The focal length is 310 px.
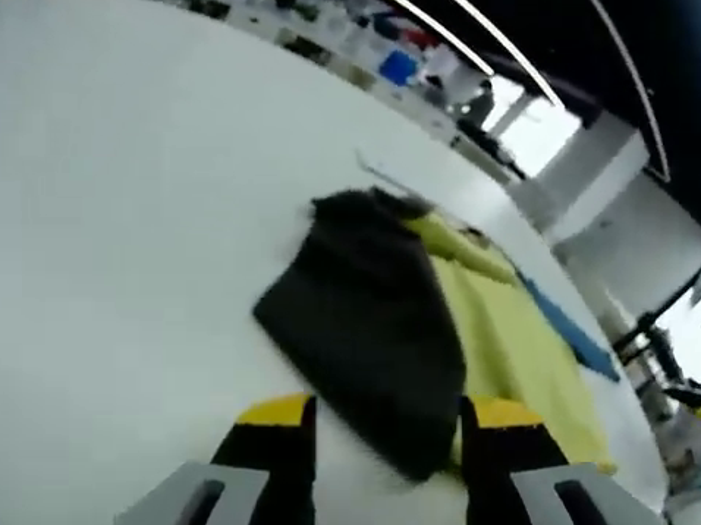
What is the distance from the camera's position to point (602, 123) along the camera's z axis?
2.865 meters

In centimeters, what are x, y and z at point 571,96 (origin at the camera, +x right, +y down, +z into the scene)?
(337.7, -269.0, 346.0)

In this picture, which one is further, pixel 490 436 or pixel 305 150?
pixel 305 150

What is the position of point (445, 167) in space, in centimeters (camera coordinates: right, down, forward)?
(21.3, -21.9, 66.8)

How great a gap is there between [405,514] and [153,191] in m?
0.215

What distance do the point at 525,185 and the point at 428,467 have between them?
284.1 cm

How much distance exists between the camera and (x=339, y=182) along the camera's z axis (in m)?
0.301

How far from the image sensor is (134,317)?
0.106 meters

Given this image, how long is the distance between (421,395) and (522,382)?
133mm

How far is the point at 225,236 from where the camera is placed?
16.8 cm

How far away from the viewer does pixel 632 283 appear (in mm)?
2836

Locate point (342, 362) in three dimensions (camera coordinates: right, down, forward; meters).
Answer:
(-0.004, 0.045, 0.136)

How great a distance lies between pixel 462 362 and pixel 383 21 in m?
6.286

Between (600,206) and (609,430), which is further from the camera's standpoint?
(600,206)

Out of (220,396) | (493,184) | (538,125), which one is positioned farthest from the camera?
(538,125)

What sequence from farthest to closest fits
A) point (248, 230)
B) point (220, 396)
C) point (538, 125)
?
point (538, 125) > point (248, 230) > point (220, 396)

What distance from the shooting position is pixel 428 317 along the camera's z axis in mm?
172

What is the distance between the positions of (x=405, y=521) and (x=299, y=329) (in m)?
0.103

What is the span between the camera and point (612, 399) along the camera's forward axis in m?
0.344

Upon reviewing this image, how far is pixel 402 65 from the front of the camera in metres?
1.971

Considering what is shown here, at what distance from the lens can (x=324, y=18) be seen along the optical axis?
1.668 meters

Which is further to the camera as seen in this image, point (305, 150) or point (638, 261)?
point (638, 261)

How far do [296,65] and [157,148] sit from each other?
0.626 meters
